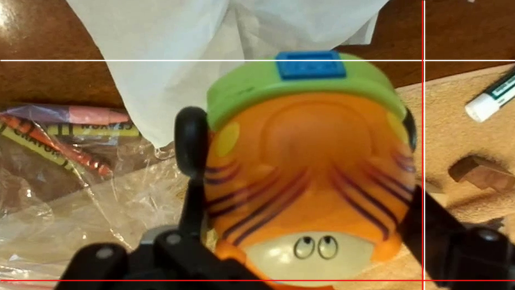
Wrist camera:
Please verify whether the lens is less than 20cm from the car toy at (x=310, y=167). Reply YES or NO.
YES

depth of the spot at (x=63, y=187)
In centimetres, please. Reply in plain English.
The spot at (x=63, y=187) sits 27.3cm from the camera.

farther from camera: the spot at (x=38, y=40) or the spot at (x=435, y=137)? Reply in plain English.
Given the spot at (x=38, y=40) and the spot at (x=435, y=137), the farther one from the lens is the spot at (x=435, y=137).

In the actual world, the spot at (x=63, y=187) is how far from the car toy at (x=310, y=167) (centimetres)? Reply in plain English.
The spot at (x=63, y=187) and the car toy at (x=310, y=167) sit about 21.1cm from each other.

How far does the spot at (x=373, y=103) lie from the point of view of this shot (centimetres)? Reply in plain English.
Relative to the camera, the spot at (x=373, y=103) sits at a depth of 14.0cm.

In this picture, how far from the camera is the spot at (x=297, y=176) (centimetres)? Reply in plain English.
In this image, the depth of the spot at (x=297, y=176) is roughly 12.8cm.

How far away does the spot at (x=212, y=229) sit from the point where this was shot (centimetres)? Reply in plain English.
The camera sees the spot at (x=212, y=229) at a depth of 14.0cm.

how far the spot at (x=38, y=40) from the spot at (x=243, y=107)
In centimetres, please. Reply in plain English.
The 3D distance between the spot at (x=38, y=40) and the spot at (x=243, y=107) comes to 15.1cm.

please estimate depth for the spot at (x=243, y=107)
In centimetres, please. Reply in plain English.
Relative to the camera, the spot at (x=243, y=107) sits at a depth of 14.2cm.

